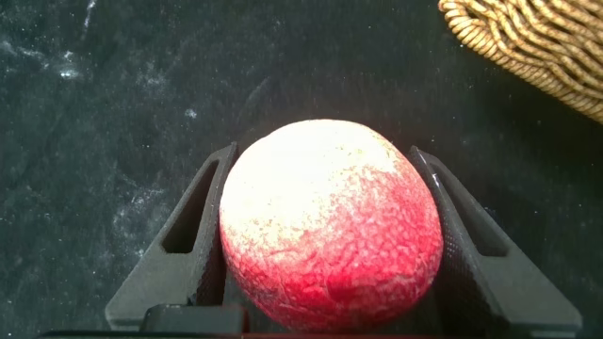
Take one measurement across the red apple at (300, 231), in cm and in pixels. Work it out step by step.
Real size: about 6.3 cm
Endpoints: (224, 248), (433, 202)
Size in pixels = sqrt((433 - 224)^2 + (248 - 202)^2) = 214 px
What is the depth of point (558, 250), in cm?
13.0
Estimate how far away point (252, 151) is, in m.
0.10
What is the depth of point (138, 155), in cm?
14.1
